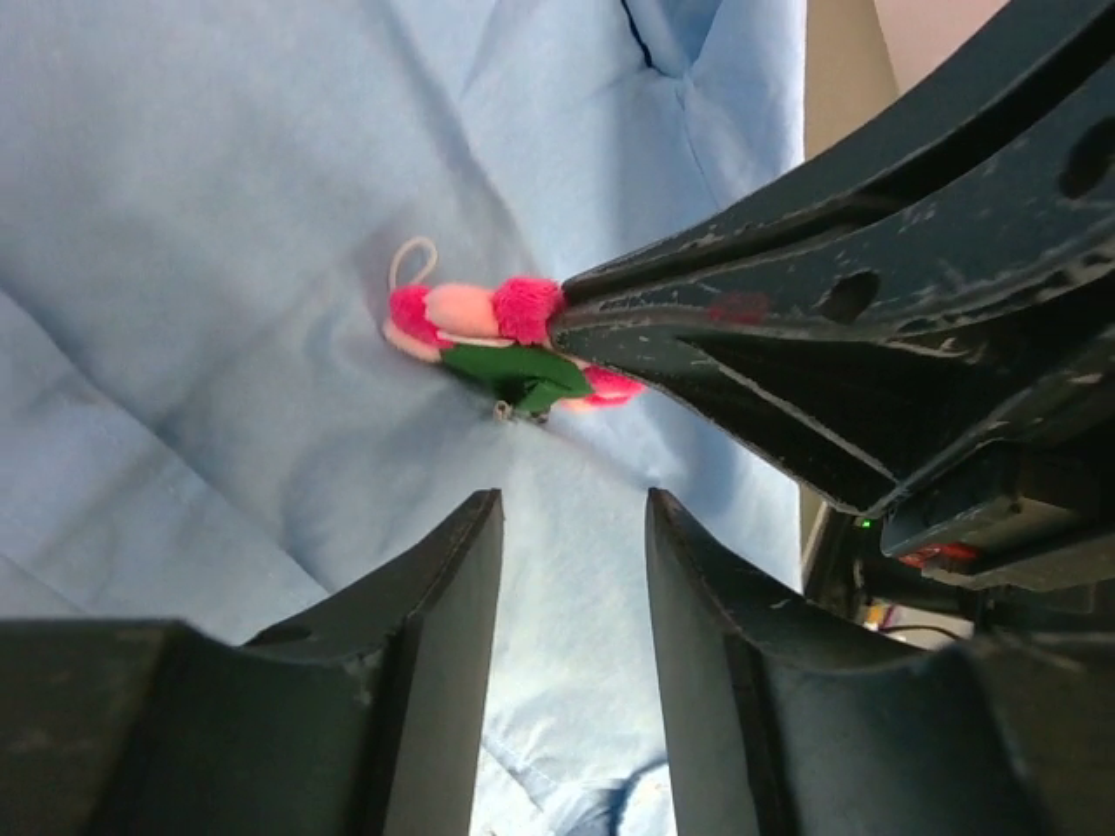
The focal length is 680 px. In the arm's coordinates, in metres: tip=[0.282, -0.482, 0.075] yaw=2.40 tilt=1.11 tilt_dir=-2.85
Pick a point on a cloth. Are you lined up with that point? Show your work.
Cloth: at (222, 448)
Where the gripper would land, going straight down: (437, 491)
Gap right in the picture ≈ -0.055 m
Gap up in the picture ≈ 0.013 m
Picture right, in the arm's axes = (cos(yaw), sin(yaw)) = (cos(2.40), sin(2.40)) = (-0.737, 0.675)
Picture up, in the arm's axes = (-sin(yaw), cos(yaw)) = (-0.675, -0.737)
Move = gap right · picture right + gap up · picture up = -0.055 · (-0.737, 0.675) + 0.013 · (-0.675, -0.737) = (0.032, -0.047) m
New position = tip + move = (0.282, -0.482) + (0.032, -0.047) = (0.314, -0.529) m
Distance to move = √(0.032² + (-0.047)²) = 0.057 m
Lined up (within 0.02 m)? 0.057 ≥ 0.02, so no
